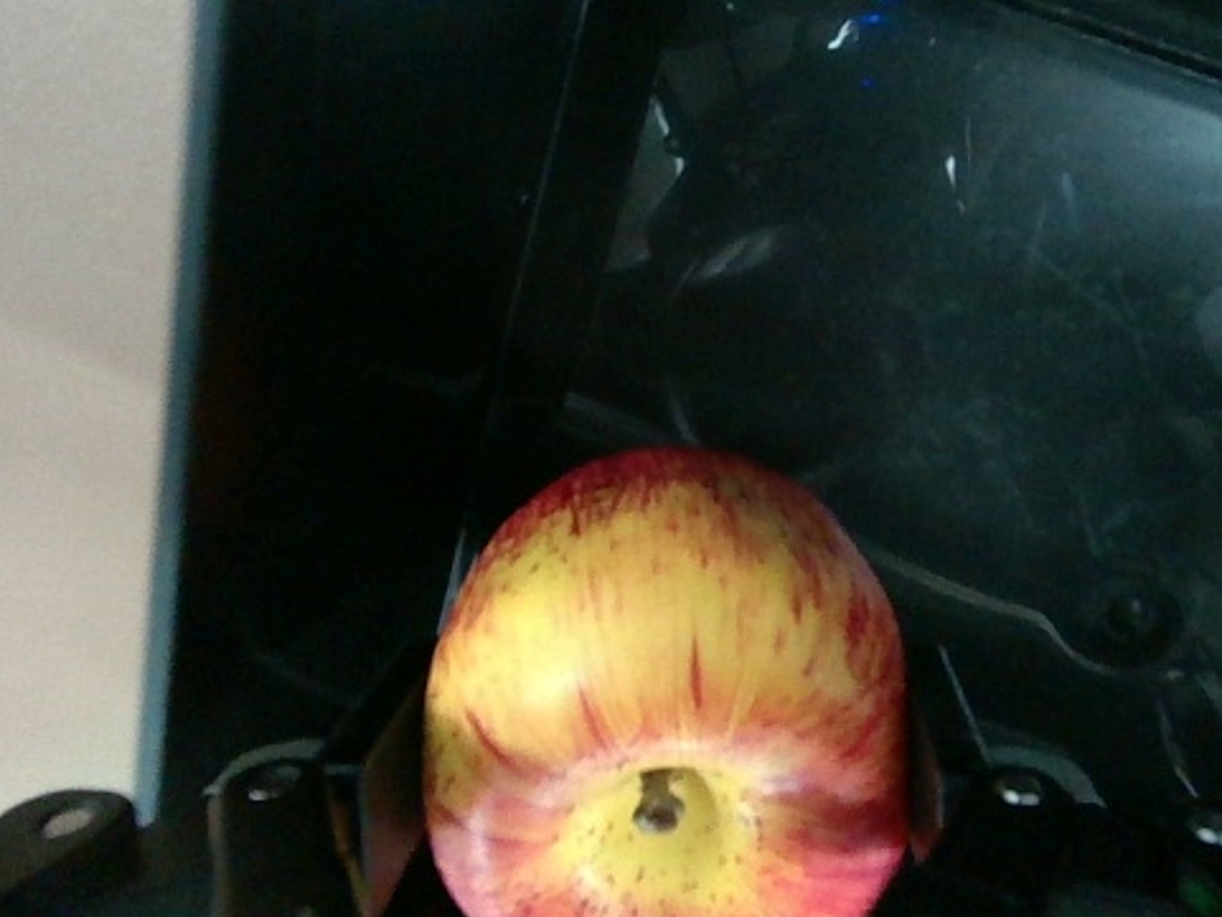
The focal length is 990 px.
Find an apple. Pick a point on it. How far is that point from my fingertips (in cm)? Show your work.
Where the fingertips would meet: pixel (672, 713), depth ≈ 16.4 cm
Apple: pixel (666, 735), depth ≈ 12.1 cm
Forward = object depth - fingertip depth = 12.1 - 16.4 = -4.3 cm
Right of the fingertips ≈ 0.2 cm
Down from the fingertips ≈ -1.4 cm
Total distance = √(forward² + right² + down²) = √((-4.3)² + 0.2² + (-1.4)²) = 4.5 cm
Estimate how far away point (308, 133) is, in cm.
12.4
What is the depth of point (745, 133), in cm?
19.2
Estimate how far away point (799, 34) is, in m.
0.184
